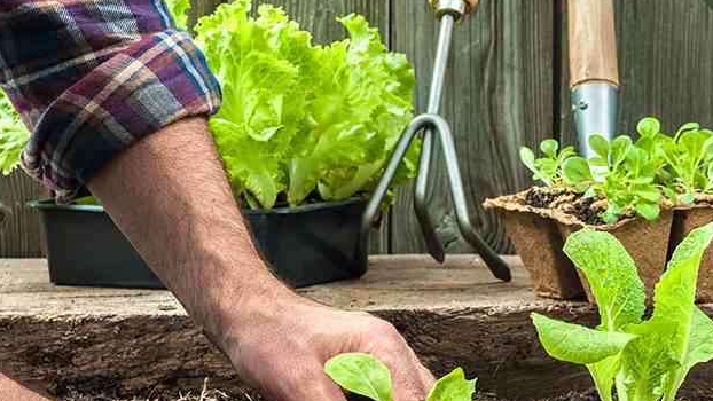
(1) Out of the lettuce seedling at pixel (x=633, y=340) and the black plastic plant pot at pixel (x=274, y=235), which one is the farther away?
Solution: The black plastic plant pot, I'd say.
